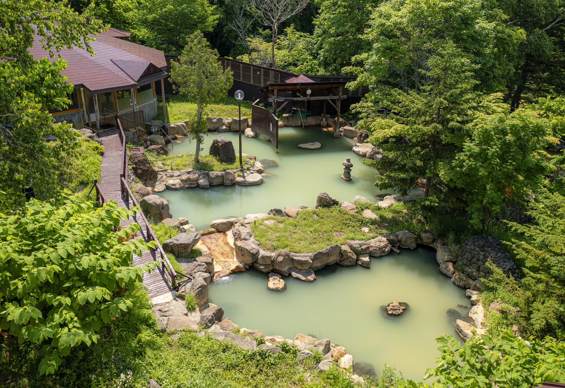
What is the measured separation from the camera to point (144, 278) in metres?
9.78

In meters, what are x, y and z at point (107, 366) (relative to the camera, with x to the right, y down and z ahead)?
(-2.77, 2.73, 6.35)

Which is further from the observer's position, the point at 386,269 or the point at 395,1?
the point at 395,1

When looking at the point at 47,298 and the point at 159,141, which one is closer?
the point at 47,298

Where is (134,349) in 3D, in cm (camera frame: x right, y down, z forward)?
(-253, 265, 685)

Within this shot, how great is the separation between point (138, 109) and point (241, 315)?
570 inches

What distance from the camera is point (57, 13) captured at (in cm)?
729

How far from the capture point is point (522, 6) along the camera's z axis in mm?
22547

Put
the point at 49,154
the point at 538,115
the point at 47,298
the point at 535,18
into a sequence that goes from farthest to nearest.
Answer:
the point at 535,18
the point at 538,115
the point at 49,154
the point at 47,298

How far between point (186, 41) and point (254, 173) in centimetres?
1626

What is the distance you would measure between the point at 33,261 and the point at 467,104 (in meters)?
12.3

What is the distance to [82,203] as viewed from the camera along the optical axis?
694 cm

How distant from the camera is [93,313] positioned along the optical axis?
5898 millimetres

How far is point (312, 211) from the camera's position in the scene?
14562mm

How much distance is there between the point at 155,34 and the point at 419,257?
25146mm

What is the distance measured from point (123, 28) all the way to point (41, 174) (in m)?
29.0

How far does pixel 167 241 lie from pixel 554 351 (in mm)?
9345

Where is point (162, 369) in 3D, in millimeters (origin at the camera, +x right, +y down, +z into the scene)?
(-2041, 2968, 6793)

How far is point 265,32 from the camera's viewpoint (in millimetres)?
31641

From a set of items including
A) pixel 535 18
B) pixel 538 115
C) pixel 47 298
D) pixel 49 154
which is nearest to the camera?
pixel 47 298

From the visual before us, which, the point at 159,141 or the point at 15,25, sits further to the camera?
the point at 159,141

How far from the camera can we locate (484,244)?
11.9 metres

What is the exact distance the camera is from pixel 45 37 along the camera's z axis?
7590mm
